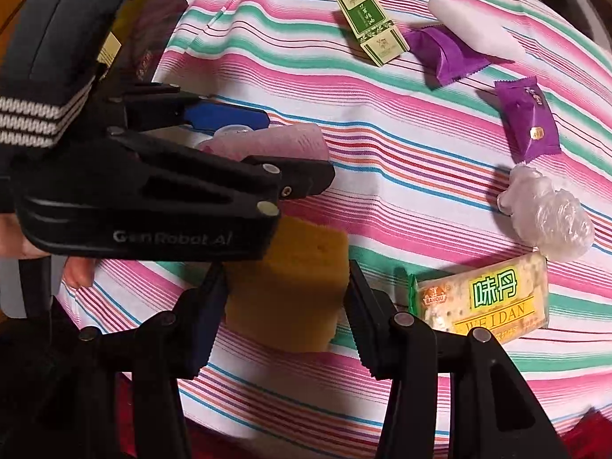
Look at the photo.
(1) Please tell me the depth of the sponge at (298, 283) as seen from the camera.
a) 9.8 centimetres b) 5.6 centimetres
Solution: a
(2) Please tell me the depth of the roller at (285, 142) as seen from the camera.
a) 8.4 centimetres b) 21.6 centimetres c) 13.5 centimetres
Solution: c
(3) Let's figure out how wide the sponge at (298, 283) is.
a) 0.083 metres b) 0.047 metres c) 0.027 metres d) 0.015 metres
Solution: b
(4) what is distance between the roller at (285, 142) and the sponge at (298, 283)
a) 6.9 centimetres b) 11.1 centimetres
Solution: a
